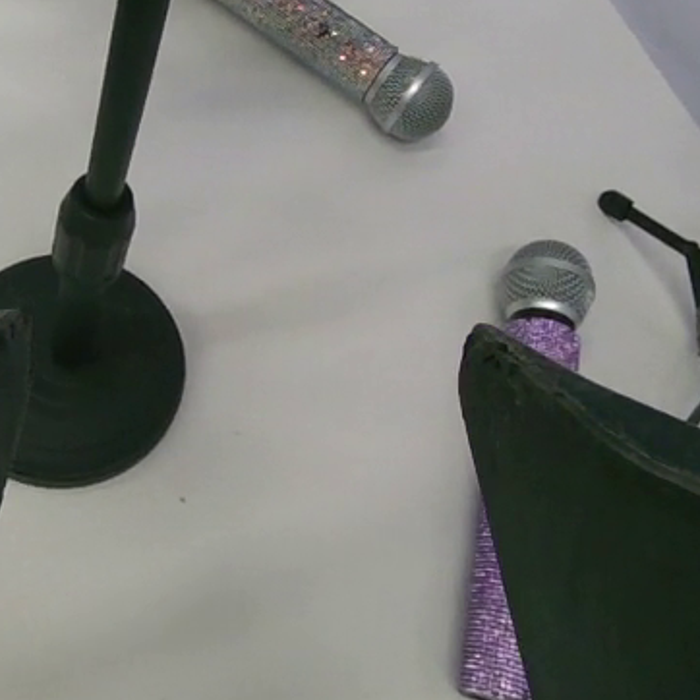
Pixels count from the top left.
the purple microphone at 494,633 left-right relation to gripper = right
